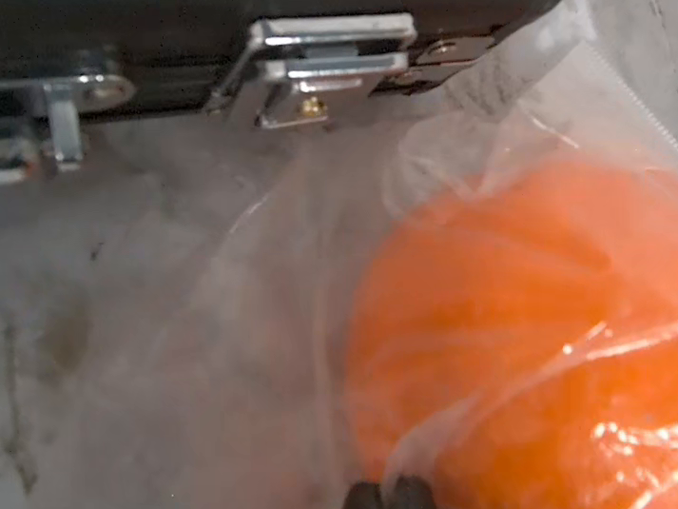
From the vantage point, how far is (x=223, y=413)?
0.449 ft

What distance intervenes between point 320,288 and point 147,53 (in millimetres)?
68

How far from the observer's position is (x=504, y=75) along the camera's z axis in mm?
169

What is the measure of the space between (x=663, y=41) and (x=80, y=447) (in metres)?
0.192

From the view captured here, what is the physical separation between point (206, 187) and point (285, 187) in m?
0.017

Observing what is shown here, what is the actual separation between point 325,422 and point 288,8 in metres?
0.086

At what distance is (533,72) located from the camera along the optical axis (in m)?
0.172

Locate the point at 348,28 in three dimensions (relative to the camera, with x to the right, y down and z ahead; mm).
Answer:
(2, -33, 94)

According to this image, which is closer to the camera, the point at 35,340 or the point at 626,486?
the point at 626,486

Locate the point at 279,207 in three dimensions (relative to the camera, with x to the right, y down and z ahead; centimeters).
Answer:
(-1.3, -1.0, 14.4)

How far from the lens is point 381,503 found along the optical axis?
94mm

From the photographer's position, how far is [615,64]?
0.606 ft

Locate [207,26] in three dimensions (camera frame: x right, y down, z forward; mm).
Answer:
(-18, -30, 88)

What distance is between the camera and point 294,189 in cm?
14.5

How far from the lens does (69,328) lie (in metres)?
0.128

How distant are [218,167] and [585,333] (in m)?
0.083

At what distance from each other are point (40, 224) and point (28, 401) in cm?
3.0

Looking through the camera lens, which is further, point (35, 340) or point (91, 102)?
point (35, 340)

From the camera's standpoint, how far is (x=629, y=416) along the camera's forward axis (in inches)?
3.44

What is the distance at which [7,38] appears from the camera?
0.262 ft
